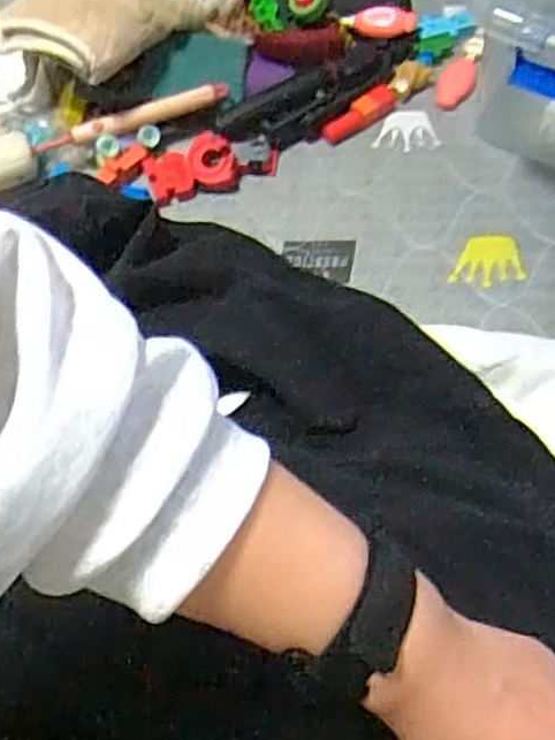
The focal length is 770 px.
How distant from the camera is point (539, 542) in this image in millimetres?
452

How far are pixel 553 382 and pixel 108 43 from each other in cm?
46.2

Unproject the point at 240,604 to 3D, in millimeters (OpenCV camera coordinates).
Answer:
(-13, 84, 280)

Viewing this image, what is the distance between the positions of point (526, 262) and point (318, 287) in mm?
200

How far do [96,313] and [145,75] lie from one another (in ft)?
1.850

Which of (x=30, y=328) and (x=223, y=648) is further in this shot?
(x=223, y=648)

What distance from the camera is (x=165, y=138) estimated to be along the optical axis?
75.4 centimetres

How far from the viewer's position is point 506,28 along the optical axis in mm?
590

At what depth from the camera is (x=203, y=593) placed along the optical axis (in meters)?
0.279

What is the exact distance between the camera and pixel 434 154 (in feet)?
2.426

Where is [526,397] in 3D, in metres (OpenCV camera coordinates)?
(0.191, 0.021, 0.582)

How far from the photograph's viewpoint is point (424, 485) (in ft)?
1.623

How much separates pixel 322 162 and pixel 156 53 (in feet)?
0.632

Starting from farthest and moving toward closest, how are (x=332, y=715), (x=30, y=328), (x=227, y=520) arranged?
(x=332, y=715) > (x=227, y=520) > (x=30, y=328)

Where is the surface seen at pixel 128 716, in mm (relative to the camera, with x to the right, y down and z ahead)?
(-104, 244, 559)

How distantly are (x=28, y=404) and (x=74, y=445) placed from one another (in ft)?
0.058

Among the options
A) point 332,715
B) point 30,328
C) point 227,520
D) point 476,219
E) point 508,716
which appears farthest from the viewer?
point 476,219

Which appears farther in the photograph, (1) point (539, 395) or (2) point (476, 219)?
(2) point (476, 219)

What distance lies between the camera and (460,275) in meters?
0.673

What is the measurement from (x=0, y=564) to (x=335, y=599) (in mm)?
117

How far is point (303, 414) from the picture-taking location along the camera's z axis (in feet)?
1.814

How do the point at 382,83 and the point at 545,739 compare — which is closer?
the point at 545,739

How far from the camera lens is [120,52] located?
0.664 metres
